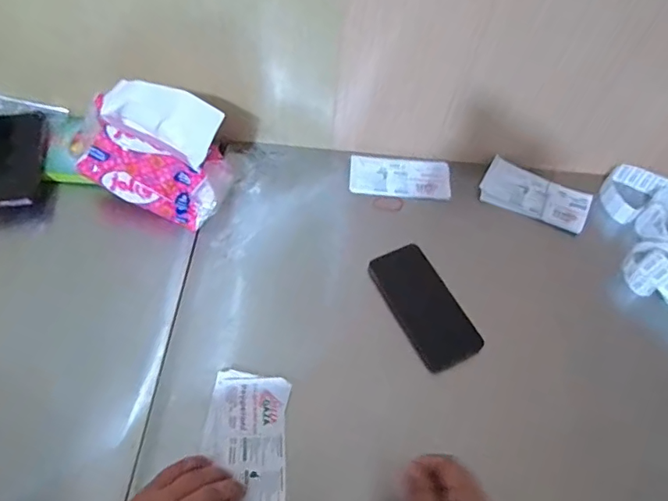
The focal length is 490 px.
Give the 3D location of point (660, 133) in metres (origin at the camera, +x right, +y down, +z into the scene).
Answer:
(0.481, -0.173, 0.721)

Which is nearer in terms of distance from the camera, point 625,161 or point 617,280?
point 617,280

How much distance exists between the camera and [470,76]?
64.1cm

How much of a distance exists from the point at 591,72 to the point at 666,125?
0.17 m

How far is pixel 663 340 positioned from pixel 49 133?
2.948 ft

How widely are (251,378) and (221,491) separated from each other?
0.418 feet

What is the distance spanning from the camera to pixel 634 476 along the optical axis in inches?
24.60

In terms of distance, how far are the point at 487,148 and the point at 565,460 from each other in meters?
0.46

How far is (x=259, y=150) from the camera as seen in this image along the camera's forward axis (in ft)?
2.51

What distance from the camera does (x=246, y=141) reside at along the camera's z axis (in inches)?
29.95

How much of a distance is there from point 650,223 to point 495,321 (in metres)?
0.28

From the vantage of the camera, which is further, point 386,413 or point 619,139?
point 619,139

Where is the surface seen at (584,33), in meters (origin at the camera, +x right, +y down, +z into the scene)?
(0.303, -0.263, 0.594)

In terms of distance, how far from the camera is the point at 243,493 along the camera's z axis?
0.48 meters

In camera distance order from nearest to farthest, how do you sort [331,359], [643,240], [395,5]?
[395,5] → [331,359] → [643,240]

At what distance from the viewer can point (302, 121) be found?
730 mm

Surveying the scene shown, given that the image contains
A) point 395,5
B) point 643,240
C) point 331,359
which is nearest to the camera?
point 395,5

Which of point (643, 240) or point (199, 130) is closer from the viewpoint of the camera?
point (199, 130)

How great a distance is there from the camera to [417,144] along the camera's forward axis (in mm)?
746

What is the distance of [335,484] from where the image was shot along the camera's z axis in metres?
0.60

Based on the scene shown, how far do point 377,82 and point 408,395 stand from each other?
416 millimetres

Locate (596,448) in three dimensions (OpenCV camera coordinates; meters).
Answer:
(0.354, 0.266, 0.659)

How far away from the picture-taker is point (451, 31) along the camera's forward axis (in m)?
0.59
